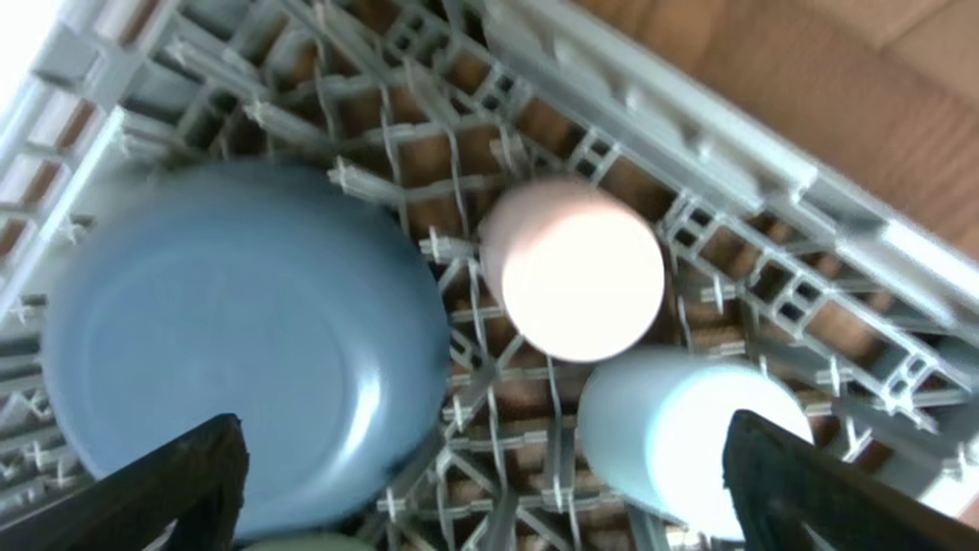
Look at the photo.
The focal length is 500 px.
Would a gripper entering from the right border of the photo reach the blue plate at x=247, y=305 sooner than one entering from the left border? no
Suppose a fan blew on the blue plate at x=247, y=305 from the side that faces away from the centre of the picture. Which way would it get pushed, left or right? right
